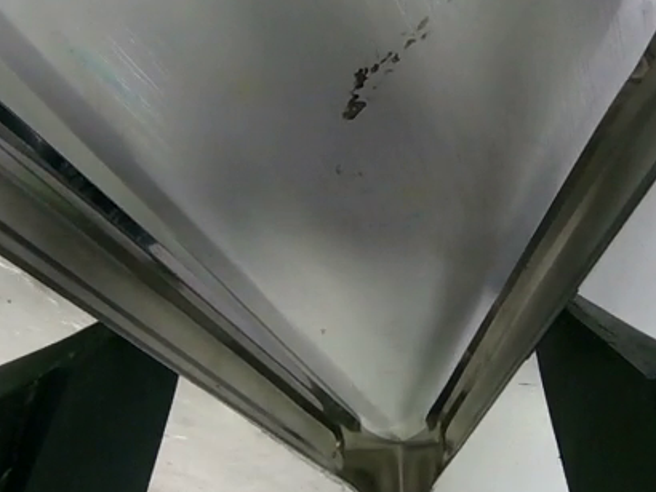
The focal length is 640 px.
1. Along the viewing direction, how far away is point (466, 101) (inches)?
The camera is 4.2 inches from point (466, 101).
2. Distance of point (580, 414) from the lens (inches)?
The camera is 4.5 inches from point (580, 414).
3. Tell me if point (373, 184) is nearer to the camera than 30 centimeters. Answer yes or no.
Yes
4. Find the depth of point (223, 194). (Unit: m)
0.126 meters from the camera.
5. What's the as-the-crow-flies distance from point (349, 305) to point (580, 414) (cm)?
The distance is about 6.0 centimeters.
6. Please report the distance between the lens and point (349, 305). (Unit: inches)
That's 6.1 inches.
